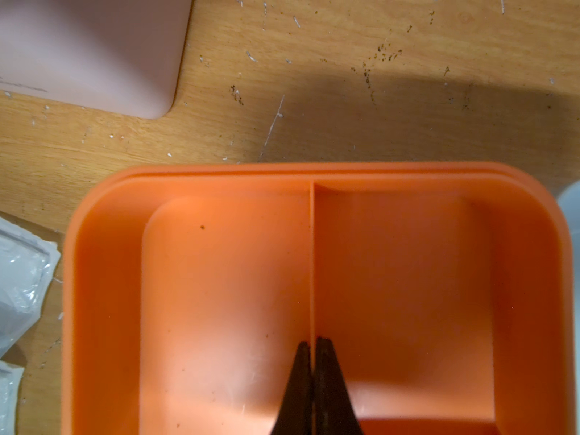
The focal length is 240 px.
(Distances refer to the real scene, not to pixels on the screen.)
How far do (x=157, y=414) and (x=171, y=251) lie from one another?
72 millimetres

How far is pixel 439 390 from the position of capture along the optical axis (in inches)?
4.17

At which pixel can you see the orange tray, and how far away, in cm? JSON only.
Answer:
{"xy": [106, 301], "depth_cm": 10.3}

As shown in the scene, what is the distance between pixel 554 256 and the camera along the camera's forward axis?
0.252 feet

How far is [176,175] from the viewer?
91 millimetres

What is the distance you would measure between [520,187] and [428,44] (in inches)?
7.63

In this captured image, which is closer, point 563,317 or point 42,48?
point 563,317

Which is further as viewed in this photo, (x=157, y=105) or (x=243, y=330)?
(x=157, y=105)

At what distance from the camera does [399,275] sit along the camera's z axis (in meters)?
0.108

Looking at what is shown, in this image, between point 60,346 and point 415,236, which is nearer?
point 415,236

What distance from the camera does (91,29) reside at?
5.48 inches

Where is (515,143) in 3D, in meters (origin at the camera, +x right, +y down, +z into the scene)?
(0.200, -0.061, 0.200)

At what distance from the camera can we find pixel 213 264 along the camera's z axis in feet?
0.377

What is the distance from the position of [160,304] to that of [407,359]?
0.382 feet

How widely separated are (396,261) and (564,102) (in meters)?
0.243

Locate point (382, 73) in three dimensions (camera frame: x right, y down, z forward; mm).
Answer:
(84, -121, 212)

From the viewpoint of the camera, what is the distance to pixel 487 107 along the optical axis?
0.666 feet

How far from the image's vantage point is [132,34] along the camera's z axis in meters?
0.166
